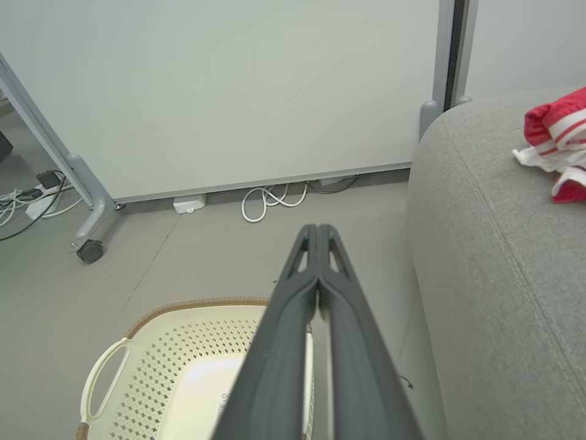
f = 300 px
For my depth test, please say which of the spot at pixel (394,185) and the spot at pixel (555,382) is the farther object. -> the spot at pixel (394,185)
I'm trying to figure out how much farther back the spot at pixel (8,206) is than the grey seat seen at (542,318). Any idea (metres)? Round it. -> 1.04 metres
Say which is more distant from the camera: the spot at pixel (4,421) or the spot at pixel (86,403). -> the spot at pixel (4,421)
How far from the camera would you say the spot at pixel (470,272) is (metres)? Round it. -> 0.25 metres
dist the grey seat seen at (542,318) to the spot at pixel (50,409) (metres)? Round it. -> 0.79 metres
